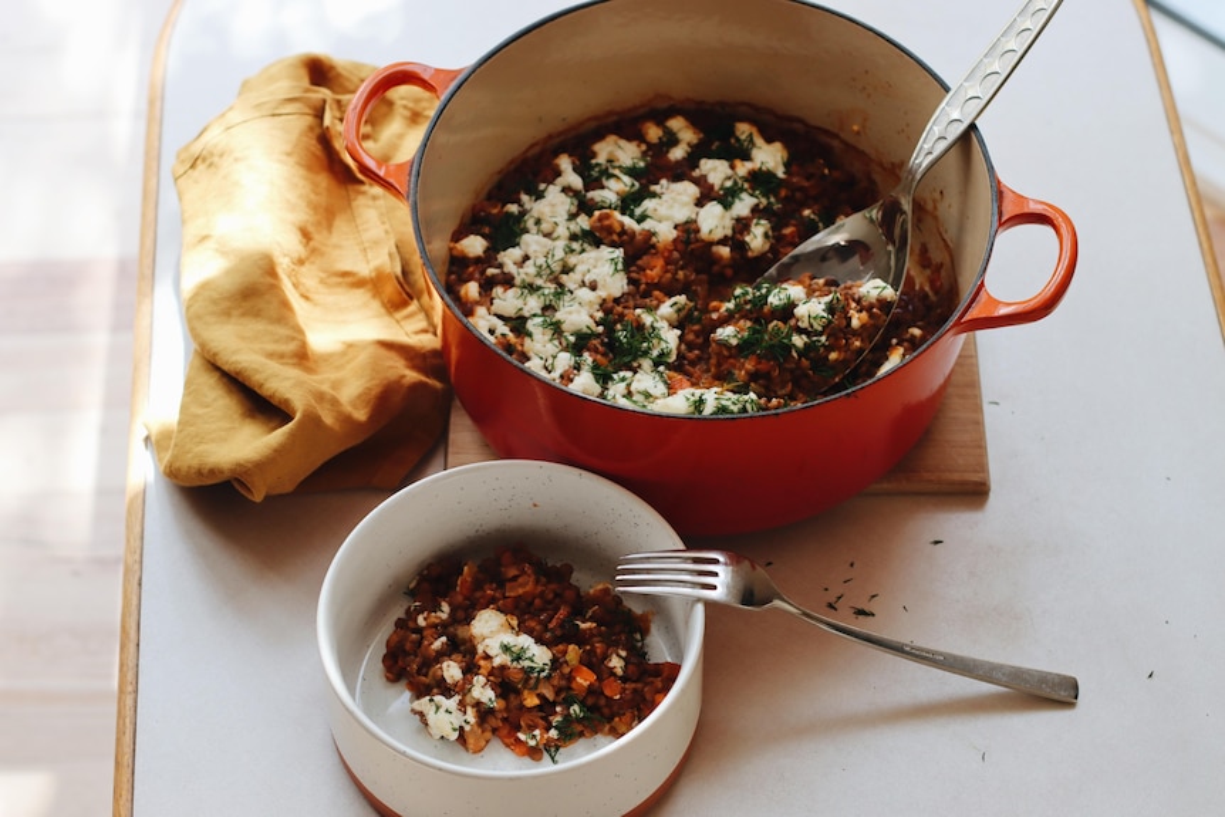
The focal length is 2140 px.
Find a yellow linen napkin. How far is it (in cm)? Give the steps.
Location: (301, 297)
Opposite edges: (301, 58), (301, 489)
Size in the image = 489 - 58 = 431 px
Actual size ≈ 19.1 cm
Distance = focal length × actual size / size in the image = 2140 × 19.1 / 431 = 94.8 cm
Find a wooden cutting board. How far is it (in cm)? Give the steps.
Location: (911, 473)
Opposite edges: (446, 448), (984, 439)
Size in the image = √((984 - 446)² + (448 - 439)²) = 538 px
Actual size ≈ 23.2 cm
Distance = focal length × actual size / size in the image = 2140 × 23.2 / 538 = 92.3 cm
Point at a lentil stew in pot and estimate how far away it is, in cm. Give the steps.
Location: (685, 263)
Opposite edges: (451, 246), (954, 289)
Size in the image = √((954 - 451)² + (289 - 246)²) = 505 px
Actual size ≈ 22.4 cm
Distance = focal length × actual size / size in the image = 2140 × 22.4 / 505 = 94.9 cm
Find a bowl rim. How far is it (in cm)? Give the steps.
Location: (537, 769)
Opposite edges: (316, 618), (702, 632)
Size in the image = √((702 - 316)² + (632 - 618)²) = 386 px
Actual size ≈ 14.7 cm
Distance = focal length × actual size / size in the image = 2140 × 14.7 / 386 = 81.5 cm
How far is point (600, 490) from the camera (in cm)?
86.3
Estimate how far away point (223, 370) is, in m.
0.922
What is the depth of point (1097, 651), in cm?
88.2
